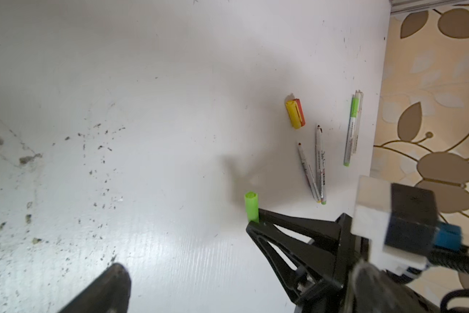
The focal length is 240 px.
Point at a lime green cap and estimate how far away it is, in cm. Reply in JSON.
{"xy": [250, 198], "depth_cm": 22.3}
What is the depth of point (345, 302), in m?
0.182
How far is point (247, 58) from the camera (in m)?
0.263
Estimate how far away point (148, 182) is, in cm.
19.0
